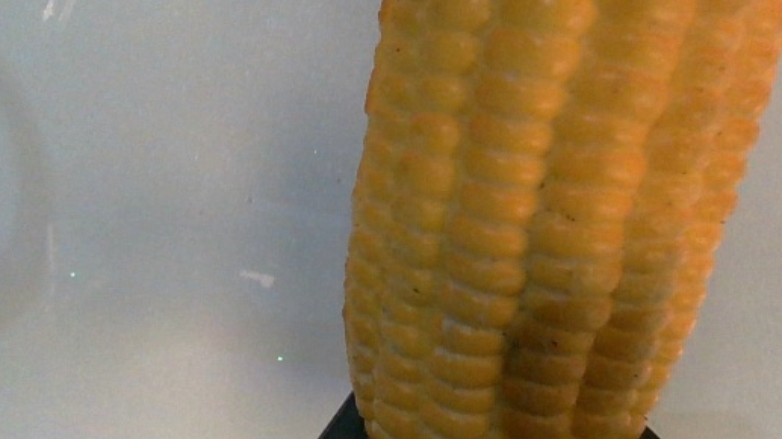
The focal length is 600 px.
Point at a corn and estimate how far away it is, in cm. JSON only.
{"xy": [583, 40], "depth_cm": 5.6}
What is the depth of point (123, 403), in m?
0.139
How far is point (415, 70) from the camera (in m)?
0.062
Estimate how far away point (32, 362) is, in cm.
13.8
